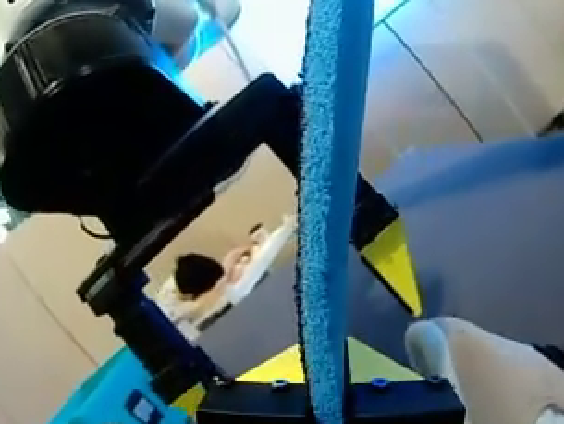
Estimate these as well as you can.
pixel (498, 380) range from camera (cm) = 8.3
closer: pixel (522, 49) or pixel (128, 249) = pixel (128, 249)
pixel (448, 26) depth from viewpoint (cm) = 187.6
